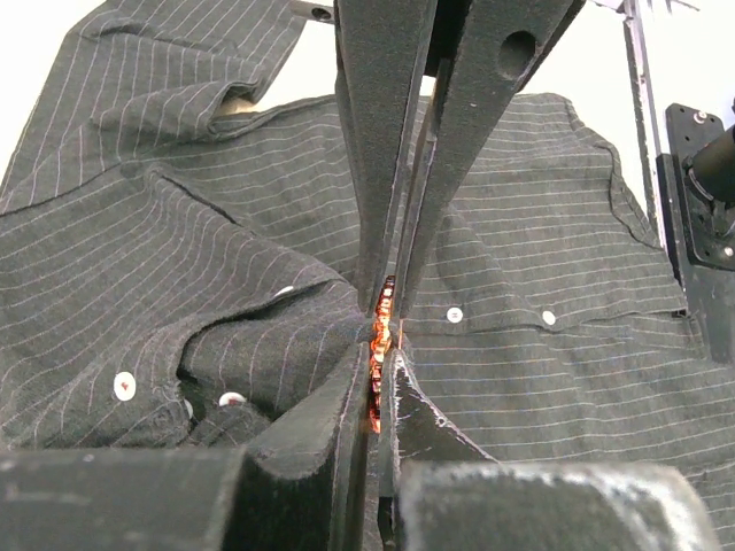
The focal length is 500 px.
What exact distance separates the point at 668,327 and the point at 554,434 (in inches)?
6.26

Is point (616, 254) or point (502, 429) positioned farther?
point (616, 254)

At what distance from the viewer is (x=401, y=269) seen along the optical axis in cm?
13.5

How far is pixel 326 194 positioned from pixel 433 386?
0.166 m

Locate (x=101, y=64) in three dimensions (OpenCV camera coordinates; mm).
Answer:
(-202, -161, 391)

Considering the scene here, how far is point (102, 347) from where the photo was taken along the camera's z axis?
1.033 feet

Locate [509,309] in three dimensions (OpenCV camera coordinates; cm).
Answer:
(11.1, 2.6, 37.9)

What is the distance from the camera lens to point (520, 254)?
0.410 m

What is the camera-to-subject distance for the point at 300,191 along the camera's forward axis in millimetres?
384

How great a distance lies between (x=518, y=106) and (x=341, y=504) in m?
0.489

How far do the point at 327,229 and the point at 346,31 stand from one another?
0.277 m

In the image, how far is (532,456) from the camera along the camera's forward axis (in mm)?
343

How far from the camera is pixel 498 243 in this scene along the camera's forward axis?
1.340 feet

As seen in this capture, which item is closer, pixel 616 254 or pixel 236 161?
pixel 236 161

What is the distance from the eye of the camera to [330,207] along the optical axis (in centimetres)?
38.3

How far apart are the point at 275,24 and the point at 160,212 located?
21.4 centimetres

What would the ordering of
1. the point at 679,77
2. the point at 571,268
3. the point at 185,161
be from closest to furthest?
the point at 185,161, the point at 571,268, the point at 679,77

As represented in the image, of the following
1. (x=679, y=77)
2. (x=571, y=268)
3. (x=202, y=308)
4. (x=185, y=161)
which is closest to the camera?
(x=202, y=308)

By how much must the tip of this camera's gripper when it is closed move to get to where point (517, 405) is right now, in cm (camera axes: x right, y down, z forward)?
(10.6, 7.0, 20.5)

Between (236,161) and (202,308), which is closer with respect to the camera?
(202,308)

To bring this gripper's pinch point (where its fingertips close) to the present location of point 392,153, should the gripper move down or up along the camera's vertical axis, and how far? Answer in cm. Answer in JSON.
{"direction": "up", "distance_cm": 5.4}

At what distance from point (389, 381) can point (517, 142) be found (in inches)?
15.86

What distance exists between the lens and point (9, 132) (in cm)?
36.6

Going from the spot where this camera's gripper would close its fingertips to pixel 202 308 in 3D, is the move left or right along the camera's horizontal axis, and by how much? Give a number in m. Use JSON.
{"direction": "left", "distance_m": 0.112}

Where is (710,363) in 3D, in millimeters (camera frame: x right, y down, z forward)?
(274, 70, 373)

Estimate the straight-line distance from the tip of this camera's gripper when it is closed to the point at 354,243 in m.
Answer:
0.233

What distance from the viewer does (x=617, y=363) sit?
14.86 inches
